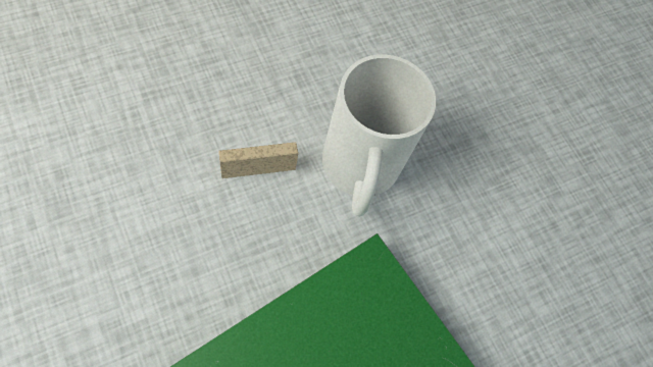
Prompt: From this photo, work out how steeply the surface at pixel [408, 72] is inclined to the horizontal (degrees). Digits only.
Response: 89

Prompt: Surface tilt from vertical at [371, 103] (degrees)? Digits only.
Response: 0

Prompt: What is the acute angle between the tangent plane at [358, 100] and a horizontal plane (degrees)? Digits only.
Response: 90

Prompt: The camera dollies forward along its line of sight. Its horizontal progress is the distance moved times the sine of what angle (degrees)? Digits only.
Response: 25

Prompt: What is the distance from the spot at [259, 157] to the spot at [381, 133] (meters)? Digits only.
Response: 0.12

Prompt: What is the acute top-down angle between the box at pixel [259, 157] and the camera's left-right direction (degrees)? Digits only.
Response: 11

